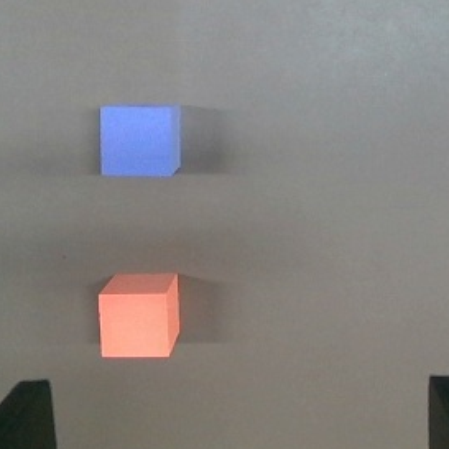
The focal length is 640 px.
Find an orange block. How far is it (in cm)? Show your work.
Position in the image: (138, 301)
Endpoints: (138, 273), (138, 356)
Span in pixels = 356 - 273 = 83 px
Physical span ≈ 7.7 cm
Distance from the camera = focal length × physical span / span in pixels = 640 × 7.7 / 83 = 59.4 cm
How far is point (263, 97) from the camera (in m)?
0.606
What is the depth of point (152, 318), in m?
0.574
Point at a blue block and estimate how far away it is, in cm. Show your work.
Position in the image: (138, 134)
Endpoints: (101, 141), (180, 141)
Span in pixels = 180 - 101 = 79 px
Physical span ≈ 6.7 cm
Distance from the camera = focal length × physical span / span in pixels = 640 × 6.7 / 79 = 54.3 cm
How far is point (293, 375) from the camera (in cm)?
64.6
